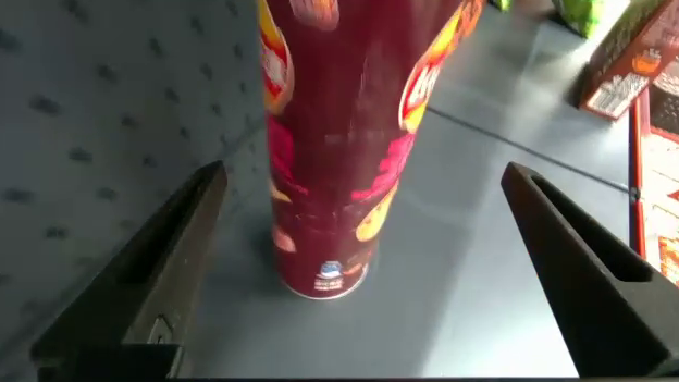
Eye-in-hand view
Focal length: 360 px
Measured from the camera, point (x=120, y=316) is 66 millimetres away.
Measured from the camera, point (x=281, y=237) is 189 millimetres away.
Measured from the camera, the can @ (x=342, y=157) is 130 millimetres away.
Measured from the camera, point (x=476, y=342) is 204 millimetres away.
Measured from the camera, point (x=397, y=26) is 96 millimetres away.
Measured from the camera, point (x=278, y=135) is 137 millimetres away.
